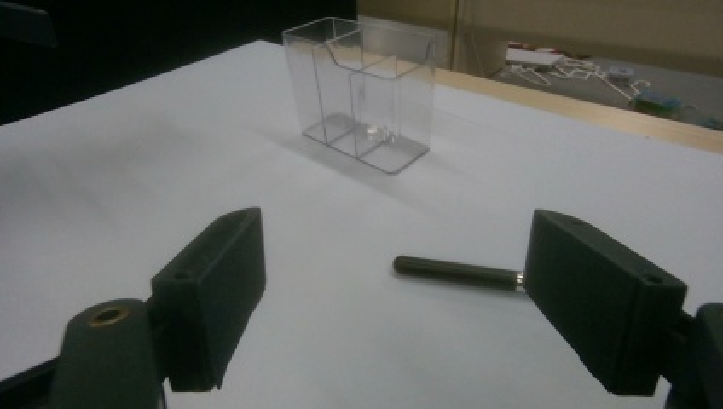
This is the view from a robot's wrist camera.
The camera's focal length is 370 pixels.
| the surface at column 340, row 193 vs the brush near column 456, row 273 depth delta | 79 mm. |
